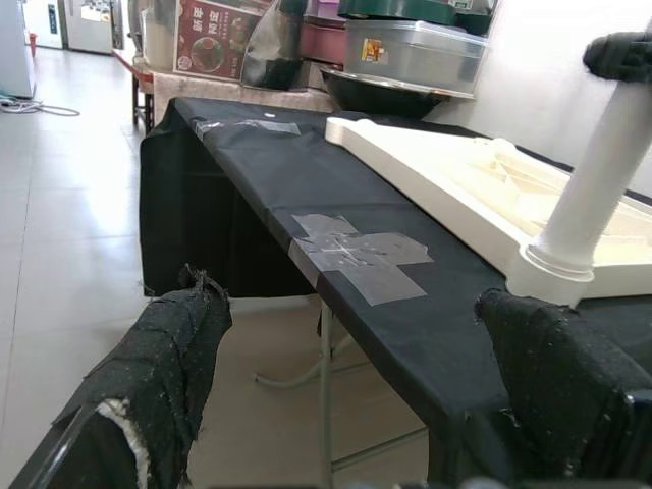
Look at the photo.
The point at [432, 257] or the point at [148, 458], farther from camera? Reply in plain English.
Looks like the point at [432, 257].

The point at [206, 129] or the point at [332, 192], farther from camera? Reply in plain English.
Looks like the point at [206, 129].

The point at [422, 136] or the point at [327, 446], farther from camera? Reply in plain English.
Looks like the point at [327, 446].

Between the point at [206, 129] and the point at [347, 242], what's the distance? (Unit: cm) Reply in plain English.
Just about 36.6 centimeters.

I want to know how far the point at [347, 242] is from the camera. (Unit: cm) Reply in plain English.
Around 35.1 centimeters.

